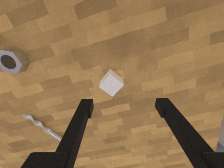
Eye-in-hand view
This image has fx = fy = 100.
Lateral offset direction of the nut relative to the TCP: left or right? Answer in JSON.

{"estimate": "left"}

Gripper needs to go left or right to reach the drill bit? Answer in JSON.

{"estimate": "left"}

Sideways move to line up with the cube, please. (in centimeters) Answer in JSON. Positive means left.

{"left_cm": 1.4}

Along the gripper frame's vertical axis, how far is the drill bit from where the gripper points, in centimeters? Answer in JSON. Use signs: + is down.

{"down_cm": 11.1}

